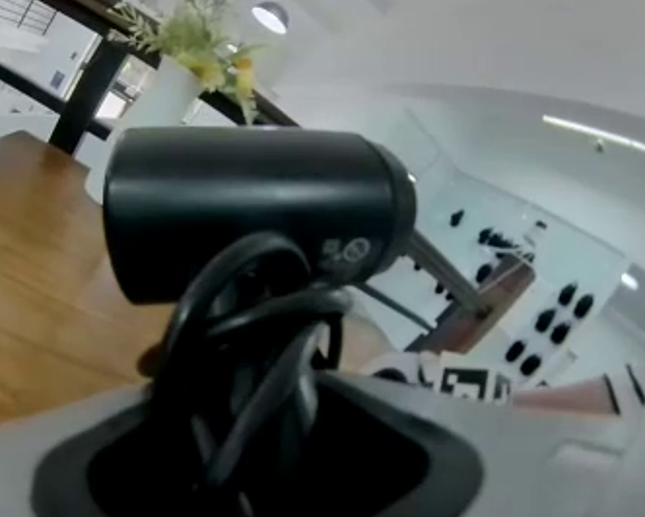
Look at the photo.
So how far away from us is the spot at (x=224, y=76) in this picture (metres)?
About 0.347 meters
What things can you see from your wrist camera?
Black hair dryer, cord, wooden surface, vase with flowers, ceiling lights
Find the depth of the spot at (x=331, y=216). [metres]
About 0.114 meters
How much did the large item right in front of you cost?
I can't tell its price from the photo.
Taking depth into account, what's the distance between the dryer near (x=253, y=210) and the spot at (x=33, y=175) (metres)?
About 0.411 meters
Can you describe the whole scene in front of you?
A black, rounded device that looks like a hair dryer fills the middle of the view, with its cord bundled around it just above the gripper. Behind it are a brown wooden surface and a white vase with greenery and yellow flowers. The room is bright and white, appears tilted, and has several small dark objects in the background on the right.
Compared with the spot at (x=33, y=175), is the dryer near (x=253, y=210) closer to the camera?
Yes
